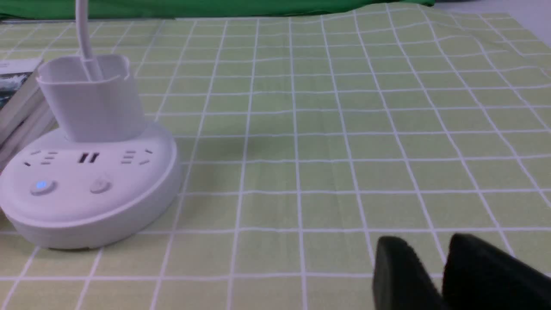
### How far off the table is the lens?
around 23.2 centimetres

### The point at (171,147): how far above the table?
around 2.8 centimetres

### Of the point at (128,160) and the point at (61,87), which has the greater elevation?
the point at (61,87)

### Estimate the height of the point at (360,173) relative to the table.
around 0.0 centimetres

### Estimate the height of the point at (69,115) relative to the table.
around 5.8 centimetres

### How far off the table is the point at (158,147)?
around 3.1 centimetres

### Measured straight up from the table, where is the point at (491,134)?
around 0.0 centimetres

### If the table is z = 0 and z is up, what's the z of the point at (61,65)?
around 8.6 centimetres

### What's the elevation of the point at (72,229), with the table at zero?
around 2.4 centimetres

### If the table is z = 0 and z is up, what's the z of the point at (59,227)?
around 2.6 centimetres

